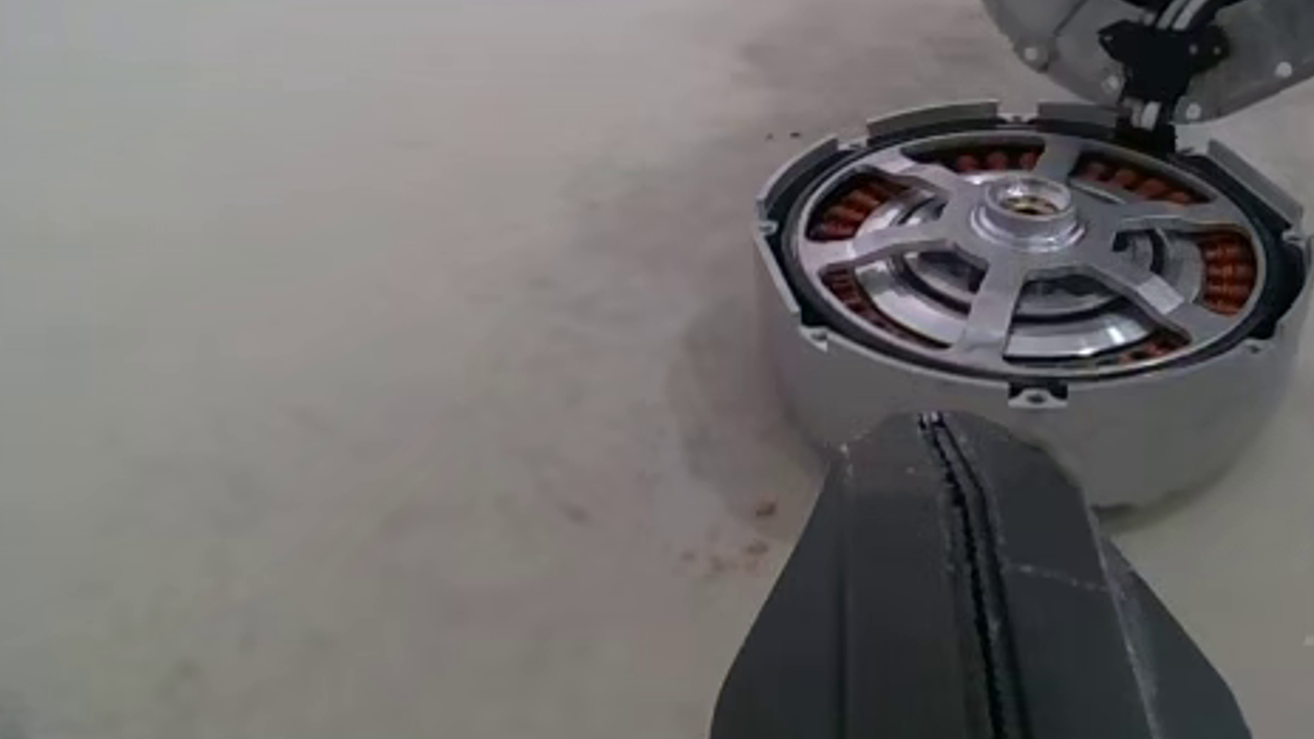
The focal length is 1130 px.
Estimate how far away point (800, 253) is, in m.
0.195
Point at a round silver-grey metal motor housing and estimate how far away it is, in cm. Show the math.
Pixel: (1043, 278)
Edge pixels: (756, 234), (1296, 349)
Size in pixels = √((1296 - 756)² + (349 - 234)²) = 552 px
Actual size ≈ 9.1 cm
Distance from the camera = focal length × actual size / size in pixels = 1130 × 9.1 / 552 = 18.6 cm
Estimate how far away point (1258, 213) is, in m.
0.201
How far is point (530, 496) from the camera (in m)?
0.183
